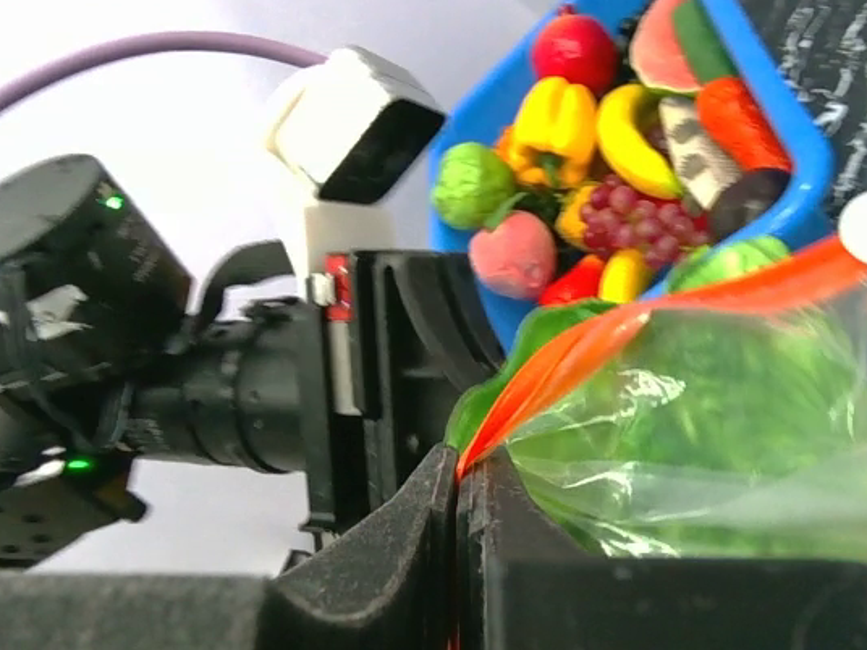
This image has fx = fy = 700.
Question: How much is the width of the yellow pepper @ <549, 149>?
Answer: About 69 millimeters across.

Question: What depth does the camera see the yellow pepper @ <549, 149> at?
Answer: Around 568 millimeters.

Question: How far away from the viewer does the banana @ <639, 165> sit?
Answer: Looks like 537 millimeters.

